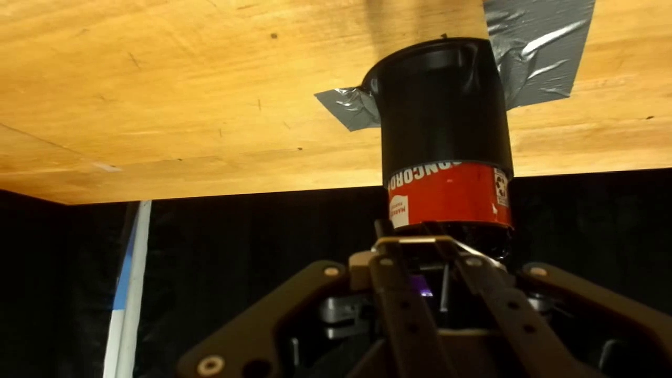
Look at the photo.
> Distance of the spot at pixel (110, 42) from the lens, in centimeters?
21.5 cm
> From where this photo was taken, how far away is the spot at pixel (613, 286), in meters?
0.627 m
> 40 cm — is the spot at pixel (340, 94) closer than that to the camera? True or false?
true
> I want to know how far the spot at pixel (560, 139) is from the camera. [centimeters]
35.8 cm
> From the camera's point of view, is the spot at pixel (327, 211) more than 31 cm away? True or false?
true
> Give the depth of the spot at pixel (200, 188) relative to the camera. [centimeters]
52.1 cm
